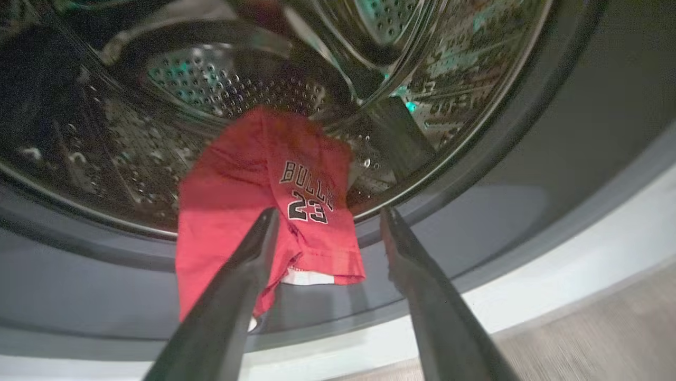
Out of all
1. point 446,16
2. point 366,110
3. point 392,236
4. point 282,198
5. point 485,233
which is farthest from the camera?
point 366,110

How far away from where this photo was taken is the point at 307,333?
0.18 meters

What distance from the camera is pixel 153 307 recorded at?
160mm

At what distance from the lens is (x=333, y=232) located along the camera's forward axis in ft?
0.66

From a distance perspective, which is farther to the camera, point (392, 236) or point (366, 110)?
point (366, 110)

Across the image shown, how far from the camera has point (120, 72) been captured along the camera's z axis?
13.85 inches

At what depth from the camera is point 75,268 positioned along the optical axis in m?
0.15

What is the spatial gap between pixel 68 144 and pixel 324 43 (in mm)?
332

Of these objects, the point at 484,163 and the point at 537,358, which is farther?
the point at 537,358

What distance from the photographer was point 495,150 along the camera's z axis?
157mm

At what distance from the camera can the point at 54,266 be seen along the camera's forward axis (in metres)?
0.14

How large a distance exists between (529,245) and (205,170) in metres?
0.23

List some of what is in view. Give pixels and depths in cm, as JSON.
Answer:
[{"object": "washing machine", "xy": [581, 243], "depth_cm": 16.3}, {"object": "clothes", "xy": [238, 185], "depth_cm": 21.0}, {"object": "dimpled steel drum", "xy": [238, 90], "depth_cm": 41.4}]

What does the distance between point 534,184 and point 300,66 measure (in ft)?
1.19

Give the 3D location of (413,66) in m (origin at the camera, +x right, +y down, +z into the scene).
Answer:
(0.118, -0.180, 0.395)

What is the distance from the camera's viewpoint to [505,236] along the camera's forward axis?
140 millimetres

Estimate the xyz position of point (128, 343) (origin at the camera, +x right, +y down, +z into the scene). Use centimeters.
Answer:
(-12.4, 9.4, 14.8)

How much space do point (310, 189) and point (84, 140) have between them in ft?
0.89
